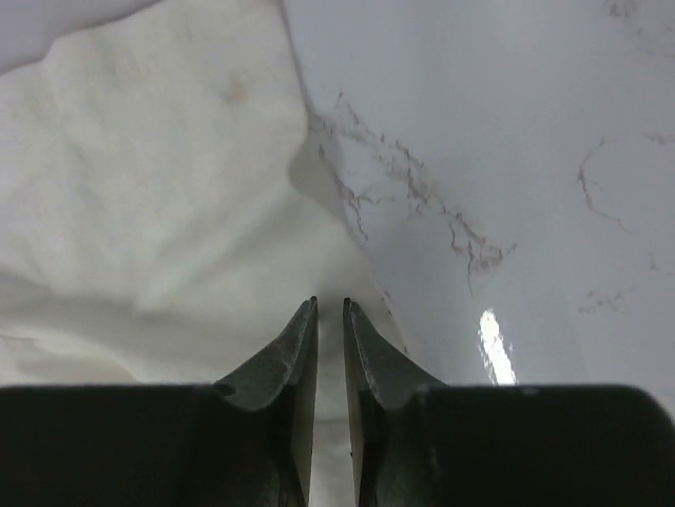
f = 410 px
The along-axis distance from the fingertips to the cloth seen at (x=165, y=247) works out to 0.032 m.
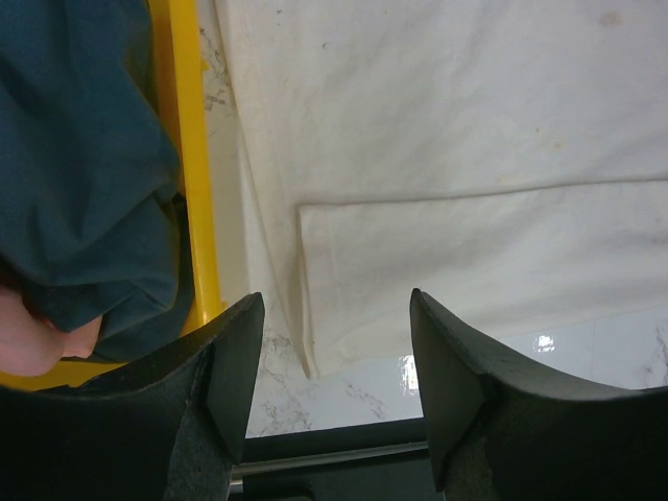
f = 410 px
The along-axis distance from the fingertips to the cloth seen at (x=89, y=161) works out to 0.079 m.
